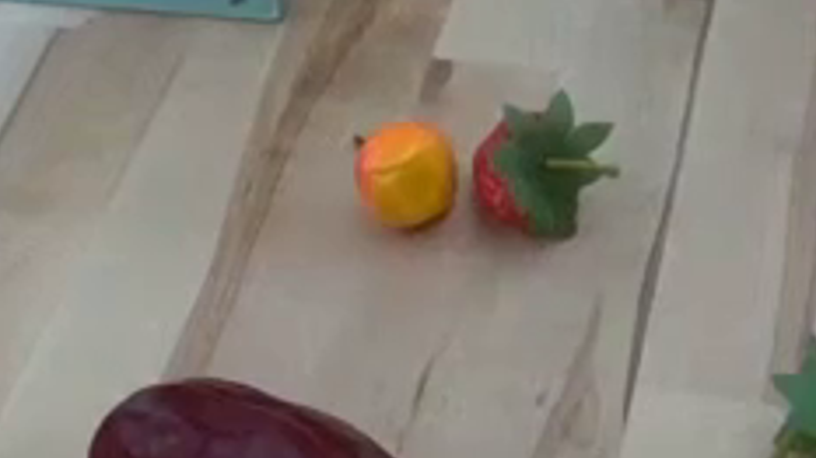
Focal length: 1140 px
1. In an unmirrored copy of the camera image, which side of the maroon fruit located at column 201, row 442 would the yellow fruit located at column 404, row 169 appear on: left or right?
[a] left [b] right
[b] right
2. Which direction, right or left from the camera's perspective, does the yellow fruit located at column 404, row 169 travel if someone pushes it directly away from the maroon fruit located at column 201, row 442?
[a] right [b] left
[a] right
